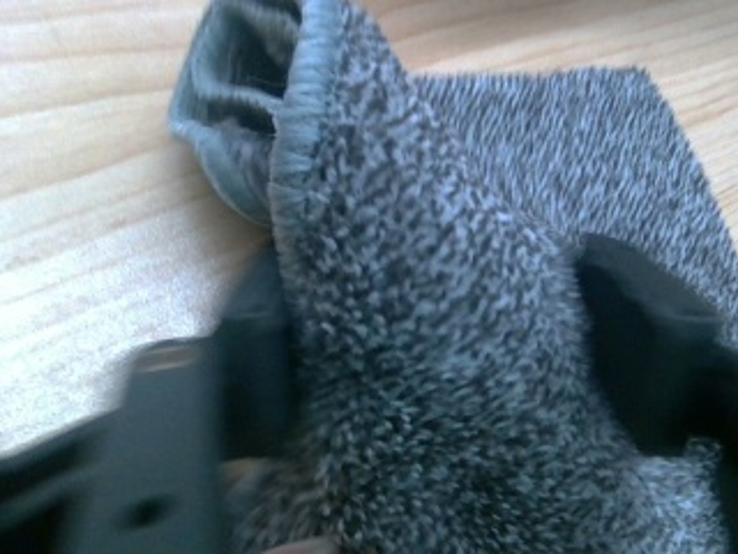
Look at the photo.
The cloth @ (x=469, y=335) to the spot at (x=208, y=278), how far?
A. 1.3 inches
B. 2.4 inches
B.
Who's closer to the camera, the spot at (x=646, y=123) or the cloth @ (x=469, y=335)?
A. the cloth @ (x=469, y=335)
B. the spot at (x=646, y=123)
A.
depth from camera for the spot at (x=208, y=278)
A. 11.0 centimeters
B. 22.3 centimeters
A.
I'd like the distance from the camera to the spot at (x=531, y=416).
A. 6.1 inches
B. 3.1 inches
B.
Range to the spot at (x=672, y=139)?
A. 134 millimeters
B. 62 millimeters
A.
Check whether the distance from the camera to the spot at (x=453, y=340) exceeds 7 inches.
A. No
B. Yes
A.
